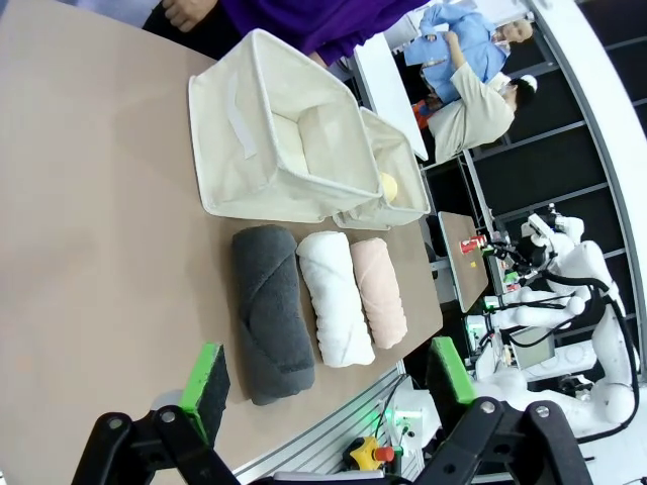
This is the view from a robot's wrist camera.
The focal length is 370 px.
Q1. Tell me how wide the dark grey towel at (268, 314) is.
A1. 3.1 inches

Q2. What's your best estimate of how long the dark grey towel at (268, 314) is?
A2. 8.1 inches

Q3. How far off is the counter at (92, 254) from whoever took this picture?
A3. 12.1 inches

